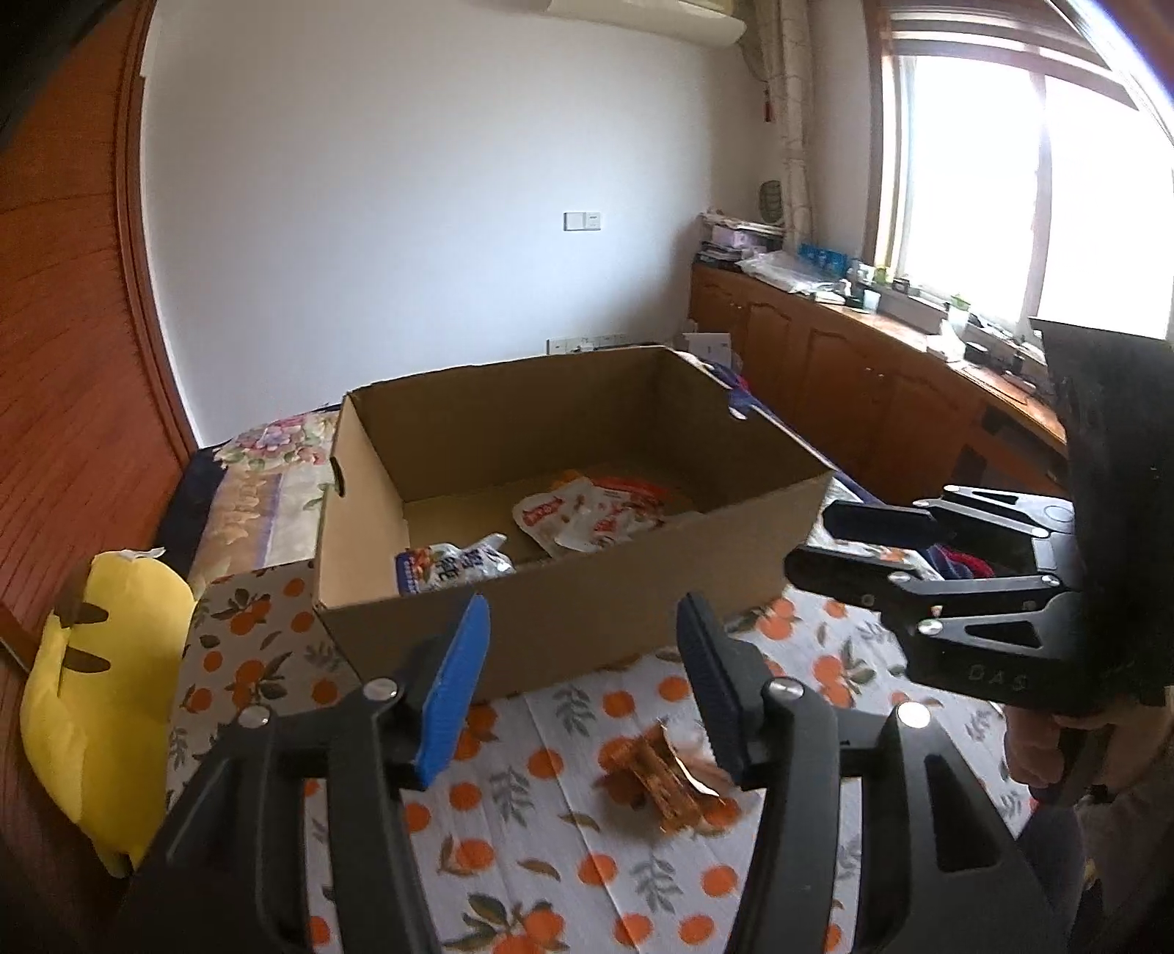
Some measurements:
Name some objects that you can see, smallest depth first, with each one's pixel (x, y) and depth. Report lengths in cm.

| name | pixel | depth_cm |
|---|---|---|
| brown snack wrapper | [686, 789] | 19.8 |
| red and white plastic package | [581, 514] | 36.7 |
| cardboard box | [447, 455] | 40.1 |
| wooden cabinet | [901, 422] | 118.5 |
| clear plastic bag | [783, 269] | 159.1 |
| white wall socket | [574, 344] | 207.9 |

